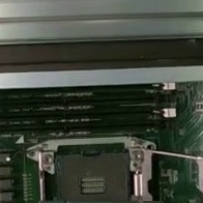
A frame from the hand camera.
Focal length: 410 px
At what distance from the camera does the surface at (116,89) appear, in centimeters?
approximately 32.4 centimeters
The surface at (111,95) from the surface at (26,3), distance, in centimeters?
approximately 10.4 centimeters
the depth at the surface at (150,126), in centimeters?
approximately 32.6 centimeters
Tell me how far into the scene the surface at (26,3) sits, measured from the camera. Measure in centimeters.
approximately 33.6 centimeters
